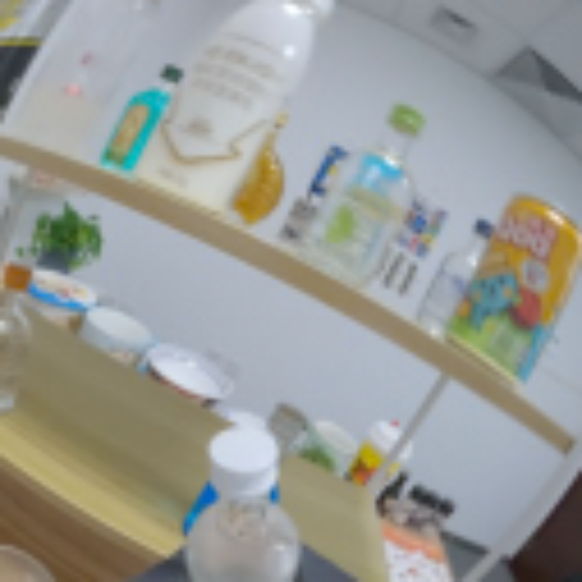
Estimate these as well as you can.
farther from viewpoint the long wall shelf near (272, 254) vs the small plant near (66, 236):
The small plant.
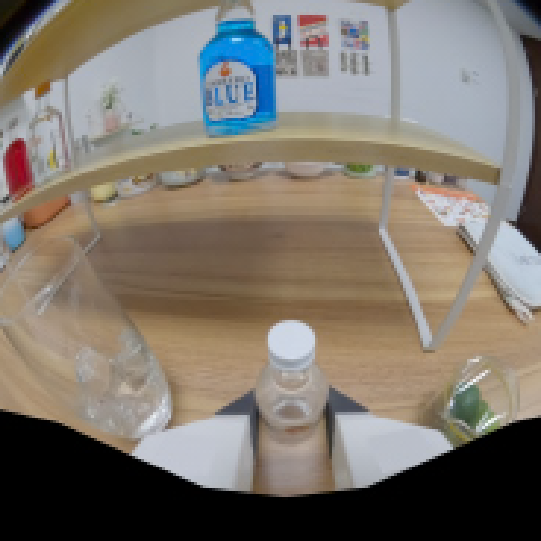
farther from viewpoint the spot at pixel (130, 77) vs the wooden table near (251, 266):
The spot at pixel (130, 77).
